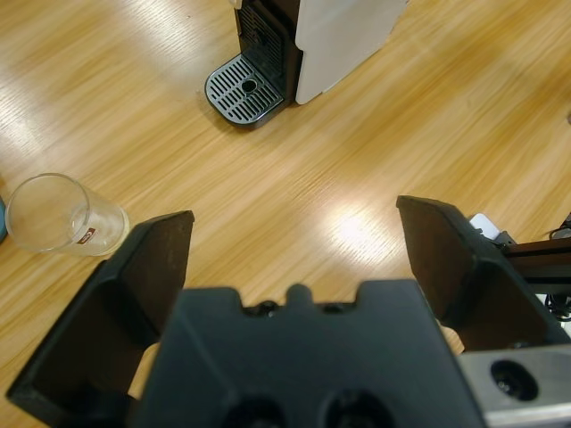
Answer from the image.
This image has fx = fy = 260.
Depth to the perforated metal drip grate at pixel (244, 88), please. 334 mm
camera to the spot at pixel (365, 266) distance pls 342 mm
Need the farther of the spot at pixel (394, 201) and the spot at pixel (508, 59) from the camera. The spot at pixel (508, 59)
What is the distance between the camera and the spot at pixel (196, 150)? 341 mm
